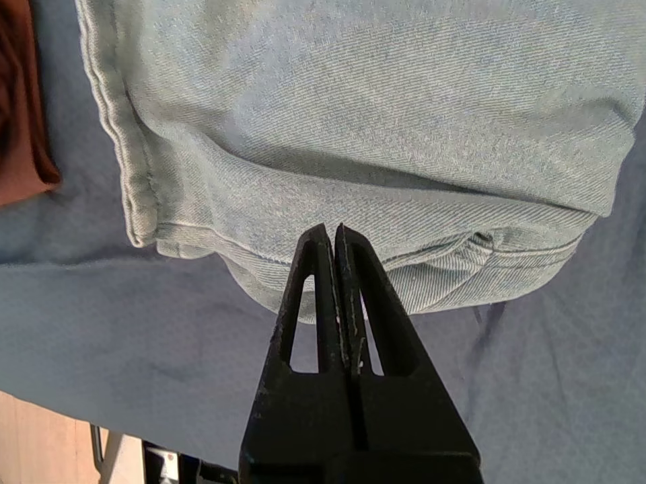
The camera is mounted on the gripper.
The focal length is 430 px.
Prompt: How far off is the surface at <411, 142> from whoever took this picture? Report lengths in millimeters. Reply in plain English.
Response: Roughly 179 millimeters from the viewpoint.

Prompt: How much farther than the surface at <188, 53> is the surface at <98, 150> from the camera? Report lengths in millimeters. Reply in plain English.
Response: About 90 millimeters further away.

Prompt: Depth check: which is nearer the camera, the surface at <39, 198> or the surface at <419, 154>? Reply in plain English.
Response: The surface at <419, 154> is nearer.

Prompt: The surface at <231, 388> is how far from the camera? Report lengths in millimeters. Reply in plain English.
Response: Maybe 320 millimeters.

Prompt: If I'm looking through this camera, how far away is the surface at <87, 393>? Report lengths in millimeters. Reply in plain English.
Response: About 348 millimeters from the camera.

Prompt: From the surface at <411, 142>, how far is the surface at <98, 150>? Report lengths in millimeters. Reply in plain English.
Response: The distance is about 221 millimeters.

